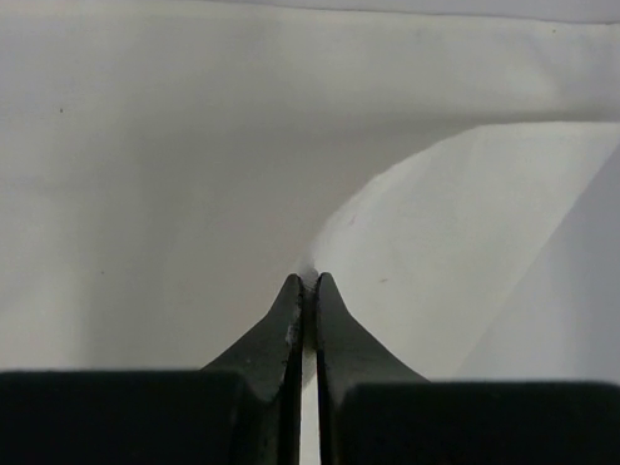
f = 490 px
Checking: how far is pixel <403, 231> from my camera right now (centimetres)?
Estimated at 31.9 cm.

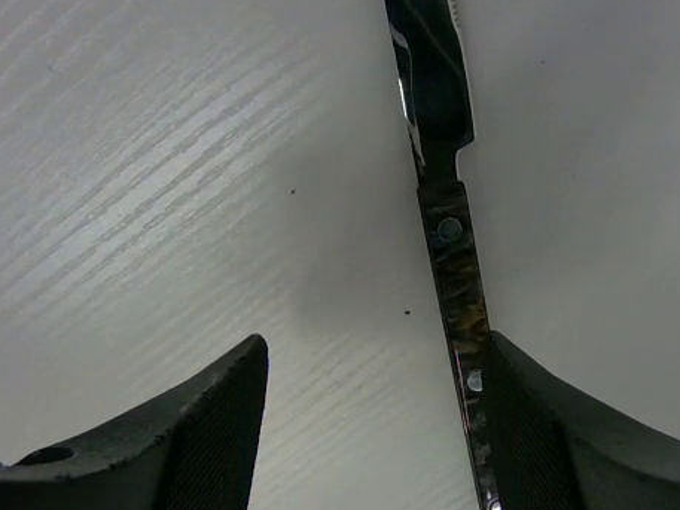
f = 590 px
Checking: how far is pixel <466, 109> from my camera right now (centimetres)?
Estimated at 15.2 cm.

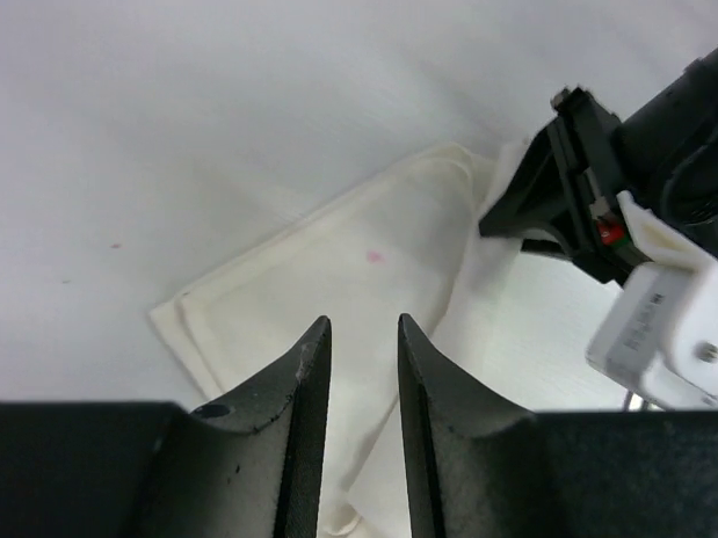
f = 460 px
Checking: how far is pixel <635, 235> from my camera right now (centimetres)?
Estimated at 15.5 cm.

